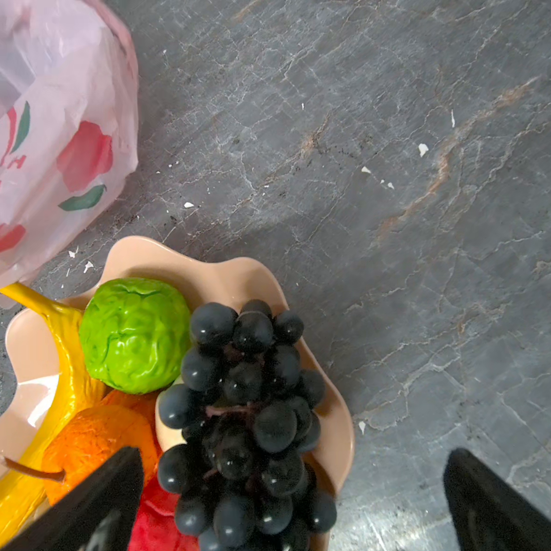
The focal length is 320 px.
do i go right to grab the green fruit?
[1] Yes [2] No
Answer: 2
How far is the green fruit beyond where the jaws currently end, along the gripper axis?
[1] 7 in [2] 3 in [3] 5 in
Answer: 2
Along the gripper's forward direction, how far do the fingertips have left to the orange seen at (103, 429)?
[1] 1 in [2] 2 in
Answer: 2
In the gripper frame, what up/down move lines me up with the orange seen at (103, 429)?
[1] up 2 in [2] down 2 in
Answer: 2
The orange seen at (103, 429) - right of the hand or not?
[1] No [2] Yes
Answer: 1
